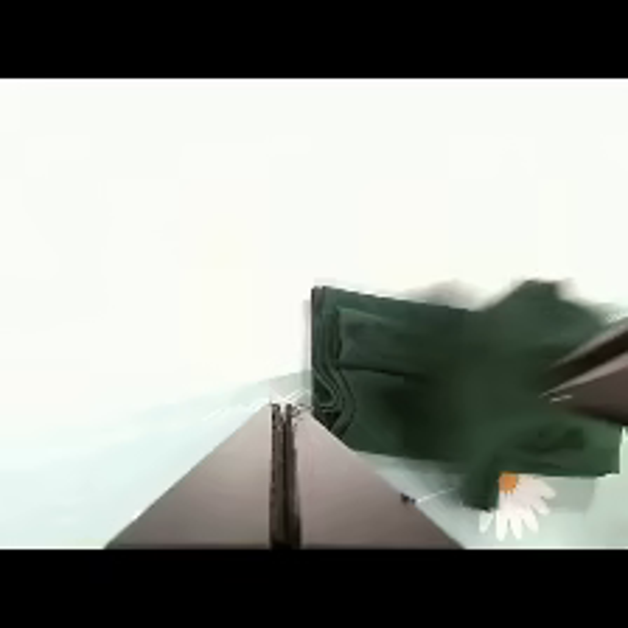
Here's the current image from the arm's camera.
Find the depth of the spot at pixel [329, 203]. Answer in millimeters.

Maybe 617 millimeters.

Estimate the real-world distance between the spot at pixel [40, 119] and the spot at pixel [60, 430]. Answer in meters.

About 0.243 meters, straight-line.

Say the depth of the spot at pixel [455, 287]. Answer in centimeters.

65.4 centimeters, roughly.

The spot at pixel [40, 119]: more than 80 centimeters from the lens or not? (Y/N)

N

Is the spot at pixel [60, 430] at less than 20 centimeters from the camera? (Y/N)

N

